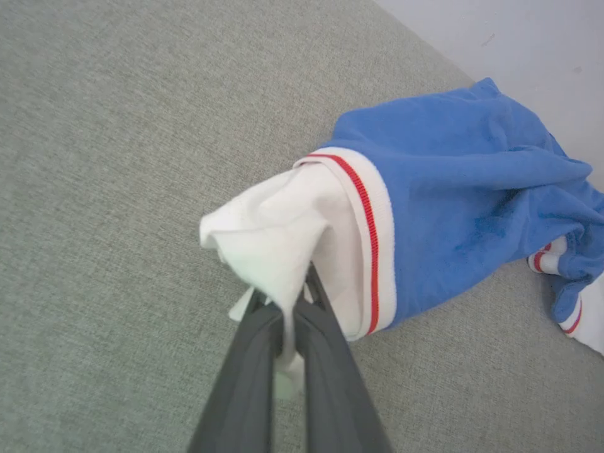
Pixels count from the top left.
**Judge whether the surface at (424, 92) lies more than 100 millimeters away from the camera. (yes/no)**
Yes.

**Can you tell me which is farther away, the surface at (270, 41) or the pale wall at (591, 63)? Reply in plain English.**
Looks like the pale wall at (591, 63).

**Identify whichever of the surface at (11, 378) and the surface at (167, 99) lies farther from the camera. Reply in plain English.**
The surface at (167, 99) is farther.

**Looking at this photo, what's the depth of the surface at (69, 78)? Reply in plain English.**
Depth: 142 millimeters.

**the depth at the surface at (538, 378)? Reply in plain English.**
Looks like 211 millimeters.

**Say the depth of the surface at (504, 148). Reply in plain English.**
I'd say 207 millimeters.

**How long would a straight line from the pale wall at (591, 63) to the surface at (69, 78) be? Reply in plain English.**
They're about 585 millimeters apart.

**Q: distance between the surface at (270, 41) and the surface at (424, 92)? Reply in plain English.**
~140 millimeters

